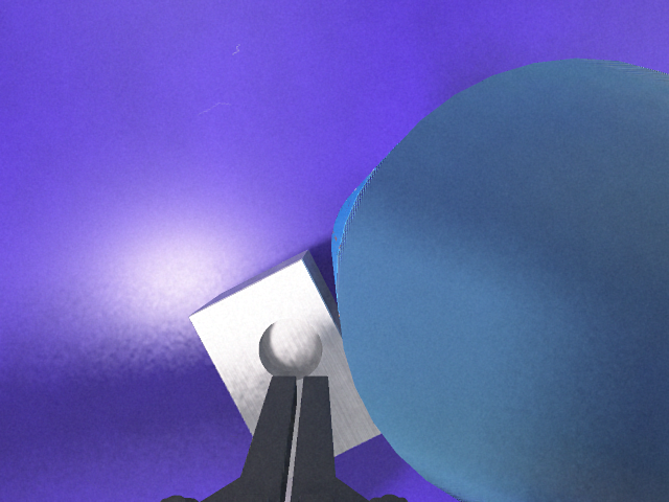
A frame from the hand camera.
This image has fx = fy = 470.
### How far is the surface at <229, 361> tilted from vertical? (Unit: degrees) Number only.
90

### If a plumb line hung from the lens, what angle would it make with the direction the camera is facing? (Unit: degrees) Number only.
4

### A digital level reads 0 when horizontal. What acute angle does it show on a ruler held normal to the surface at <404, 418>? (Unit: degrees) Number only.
26

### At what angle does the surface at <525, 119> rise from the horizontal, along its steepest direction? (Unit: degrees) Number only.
64

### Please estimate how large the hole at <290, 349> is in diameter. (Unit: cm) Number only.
2.2

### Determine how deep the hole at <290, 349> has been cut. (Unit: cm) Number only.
1.0

